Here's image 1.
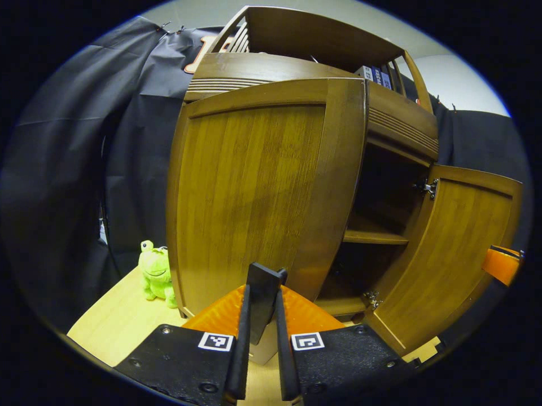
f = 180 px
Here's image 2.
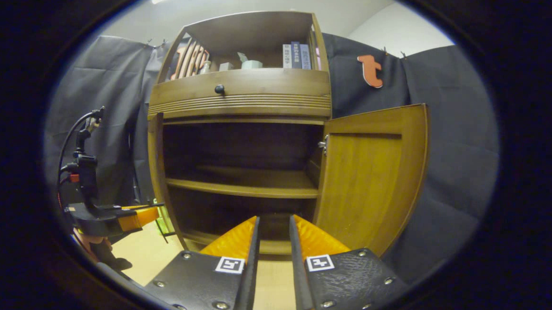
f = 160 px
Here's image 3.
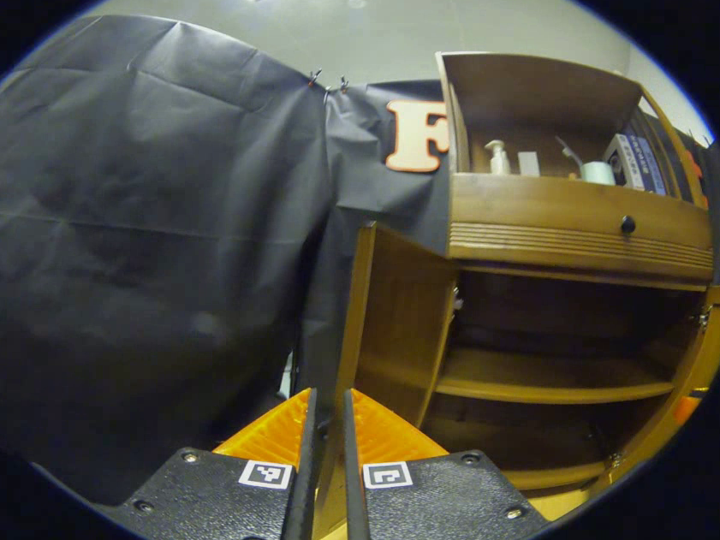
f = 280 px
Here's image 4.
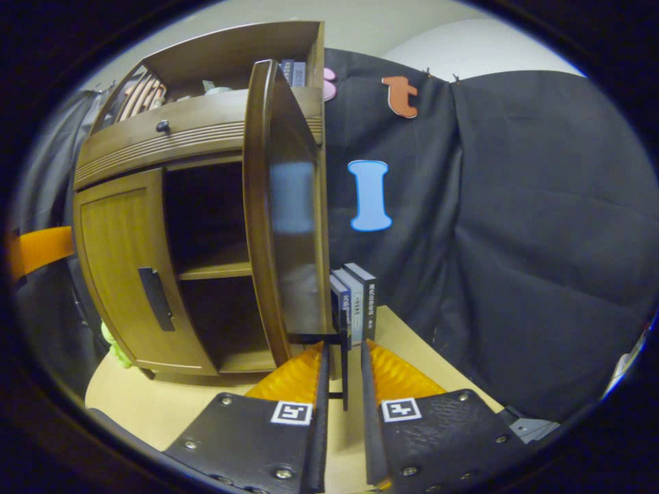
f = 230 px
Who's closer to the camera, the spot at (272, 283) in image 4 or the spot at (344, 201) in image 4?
The spot at (272, 283) in image 4, I think.
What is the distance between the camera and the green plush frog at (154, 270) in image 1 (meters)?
It's 0.381 m away.
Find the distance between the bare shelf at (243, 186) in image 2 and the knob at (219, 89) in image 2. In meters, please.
0.328 m or so.
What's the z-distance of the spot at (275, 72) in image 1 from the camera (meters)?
0.226 m from the camera.
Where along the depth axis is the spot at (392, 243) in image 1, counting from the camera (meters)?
The depth is 0.326 m.
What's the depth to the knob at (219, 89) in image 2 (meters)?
The knob at (219, 89) in image 2 sits about 0.316 m away.
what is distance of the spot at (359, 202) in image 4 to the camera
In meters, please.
About 0.778 m.
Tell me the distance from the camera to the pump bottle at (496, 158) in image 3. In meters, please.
About 0.568 m from the camera.
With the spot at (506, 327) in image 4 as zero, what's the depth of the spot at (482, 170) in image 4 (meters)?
0.112 m, approximately.
